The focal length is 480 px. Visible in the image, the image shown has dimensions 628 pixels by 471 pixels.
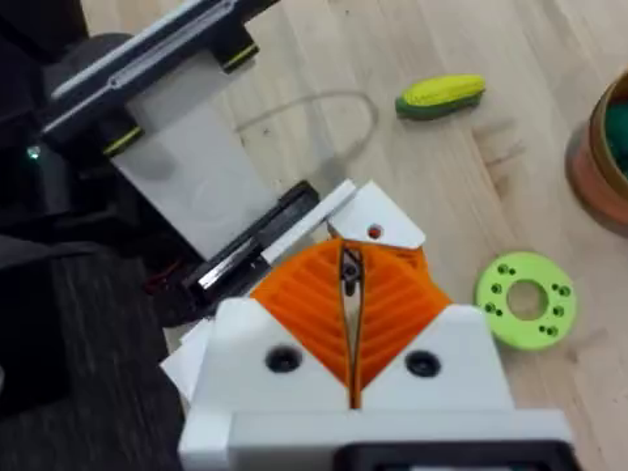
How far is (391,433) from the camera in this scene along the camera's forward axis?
9.2 centimetres

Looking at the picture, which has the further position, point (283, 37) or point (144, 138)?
point (283, 37)

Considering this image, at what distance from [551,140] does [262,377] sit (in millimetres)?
404

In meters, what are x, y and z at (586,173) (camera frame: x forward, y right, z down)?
(0.375, 0.221, -0.050)

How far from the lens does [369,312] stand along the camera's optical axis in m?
0.134

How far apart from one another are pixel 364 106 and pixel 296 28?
0.107 meters

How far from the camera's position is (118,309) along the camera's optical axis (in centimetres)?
128.5

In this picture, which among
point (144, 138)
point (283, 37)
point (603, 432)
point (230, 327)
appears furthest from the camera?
point (283, 37)

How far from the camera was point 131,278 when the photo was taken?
1298mm

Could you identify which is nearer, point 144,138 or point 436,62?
point 144,138

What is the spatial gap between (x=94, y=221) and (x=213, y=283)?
0.324 feet

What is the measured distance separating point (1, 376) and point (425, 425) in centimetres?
145.8

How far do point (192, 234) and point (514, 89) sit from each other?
329 mm

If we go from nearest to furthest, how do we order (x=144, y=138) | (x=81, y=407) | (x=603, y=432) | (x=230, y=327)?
(x=230, y=327) → (x=144, y=138) → (x=603, y=432) → (x=81, y=407)

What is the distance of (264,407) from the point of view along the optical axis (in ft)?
0.340

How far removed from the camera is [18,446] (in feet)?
4.150

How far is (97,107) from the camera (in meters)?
0.213

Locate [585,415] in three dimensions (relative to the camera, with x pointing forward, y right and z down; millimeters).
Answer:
(390, 227, 151)

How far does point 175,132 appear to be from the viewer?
23.4cm

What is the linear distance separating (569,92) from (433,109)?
0.129 meters

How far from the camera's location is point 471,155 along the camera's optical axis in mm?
431

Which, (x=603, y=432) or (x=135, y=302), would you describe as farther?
(x=135, y=302)

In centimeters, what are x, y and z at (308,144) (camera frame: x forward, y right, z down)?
(45.4, -0.5, -8.7)
